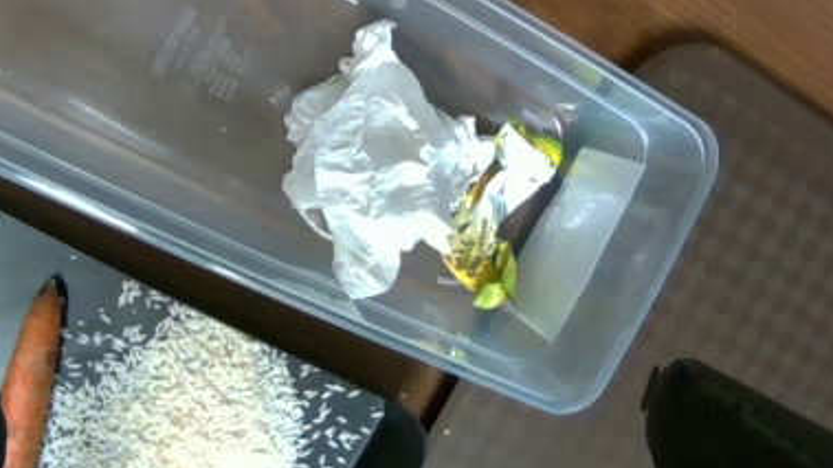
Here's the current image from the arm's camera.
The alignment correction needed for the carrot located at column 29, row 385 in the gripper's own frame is 13 cm to the left and 17 cm down.
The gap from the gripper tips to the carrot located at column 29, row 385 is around 27 cm.
